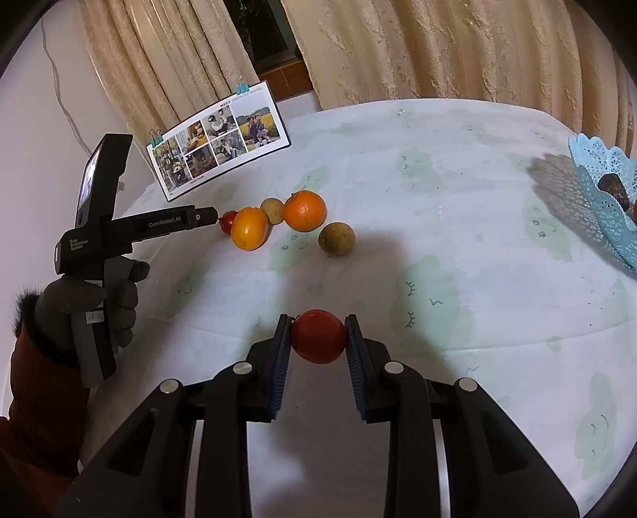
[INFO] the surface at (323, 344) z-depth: 10.6 cm.
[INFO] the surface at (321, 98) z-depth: 58.3 cm.
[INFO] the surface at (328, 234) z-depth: 18.1 cm.
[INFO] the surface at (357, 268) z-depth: 17.6 cm.
